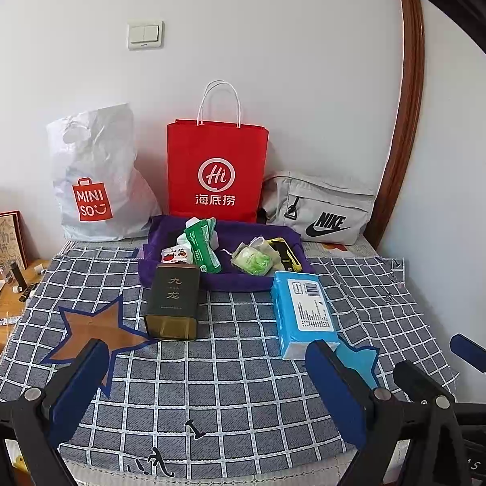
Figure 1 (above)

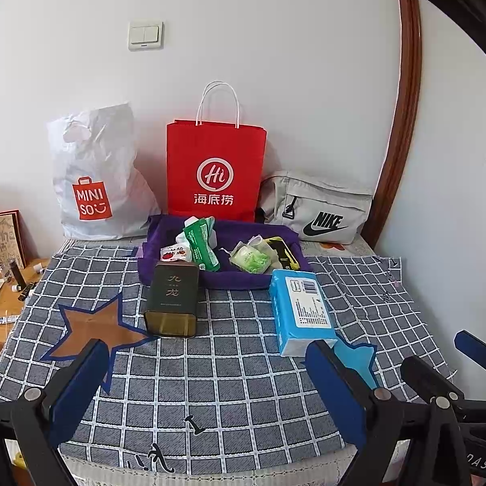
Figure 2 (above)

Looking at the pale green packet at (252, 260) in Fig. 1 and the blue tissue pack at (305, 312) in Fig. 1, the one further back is the pale green packet.
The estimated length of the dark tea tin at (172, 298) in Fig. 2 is 131mm.
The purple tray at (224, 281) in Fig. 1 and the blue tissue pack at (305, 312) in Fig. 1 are 161mm apart.
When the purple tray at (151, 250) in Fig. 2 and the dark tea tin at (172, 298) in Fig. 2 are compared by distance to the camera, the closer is the dark tea tin.
